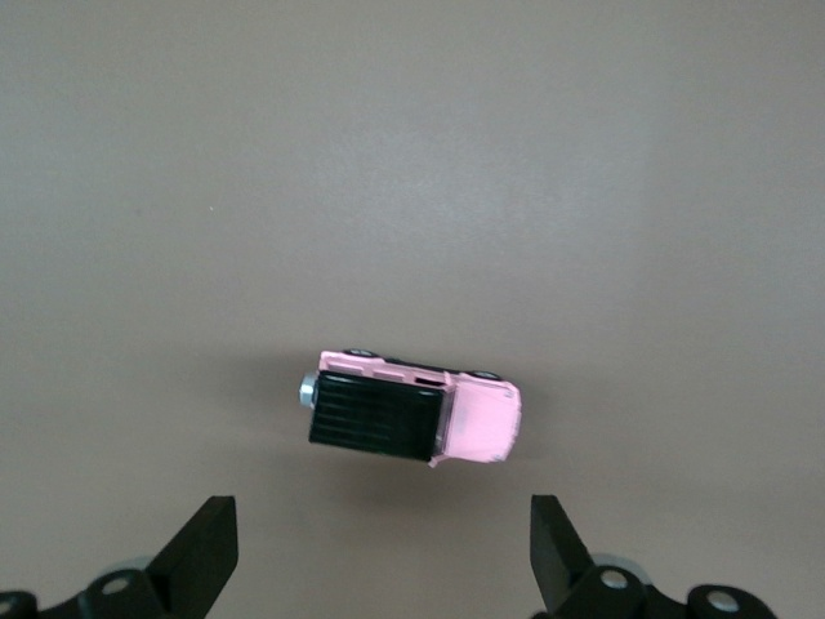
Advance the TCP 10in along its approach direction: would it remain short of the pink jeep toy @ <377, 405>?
No
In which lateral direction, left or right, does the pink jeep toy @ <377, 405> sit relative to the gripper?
left
